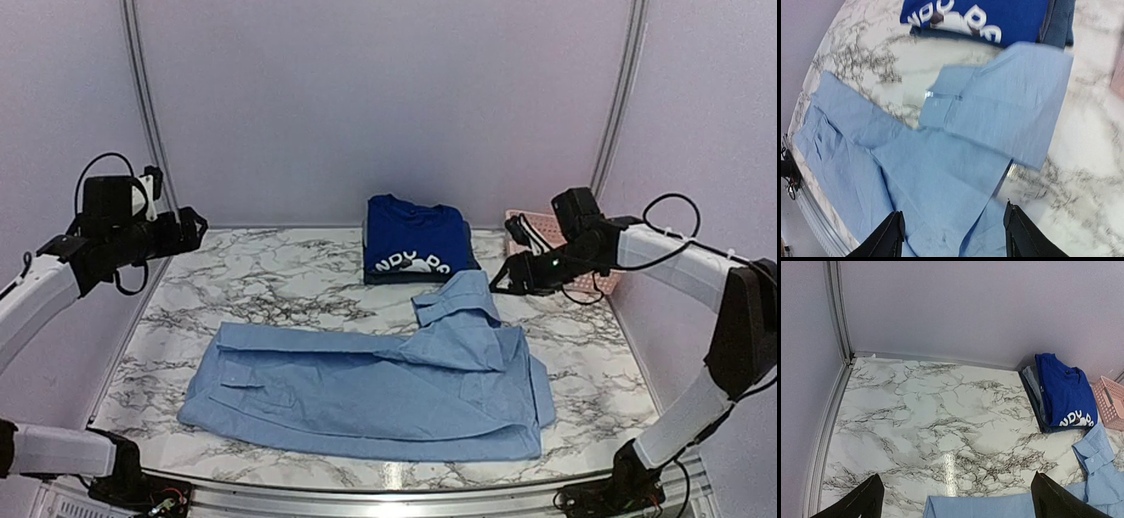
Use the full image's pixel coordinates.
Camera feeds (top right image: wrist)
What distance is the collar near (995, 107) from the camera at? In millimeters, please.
191 millimeters.
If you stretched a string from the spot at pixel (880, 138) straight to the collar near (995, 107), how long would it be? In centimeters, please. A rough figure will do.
20 centimeters.
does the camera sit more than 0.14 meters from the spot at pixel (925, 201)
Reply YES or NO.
YES.
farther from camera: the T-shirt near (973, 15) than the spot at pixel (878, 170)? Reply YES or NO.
NO.
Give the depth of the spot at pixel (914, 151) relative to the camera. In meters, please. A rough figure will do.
0.26 meters.
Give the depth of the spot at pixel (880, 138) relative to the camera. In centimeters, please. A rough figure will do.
29 centimeters.
